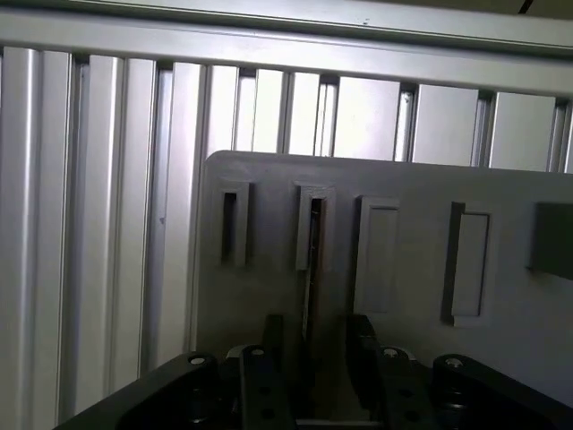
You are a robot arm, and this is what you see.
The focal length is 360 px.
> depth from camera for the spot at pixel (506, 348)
Maybe 17.3 centimeters.
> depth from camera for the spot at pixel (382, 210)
Maybe 16.1 centimeters.
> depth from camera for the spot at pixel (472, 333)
Maybe 17.2 centimeters.
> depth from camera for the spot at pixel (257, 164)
Maybe 16.1 centimeters.
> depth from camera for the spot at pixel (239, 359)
Maybe 11.1 centimeters.
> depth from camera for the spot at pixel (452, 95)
Maybe 17.2 centimeters.
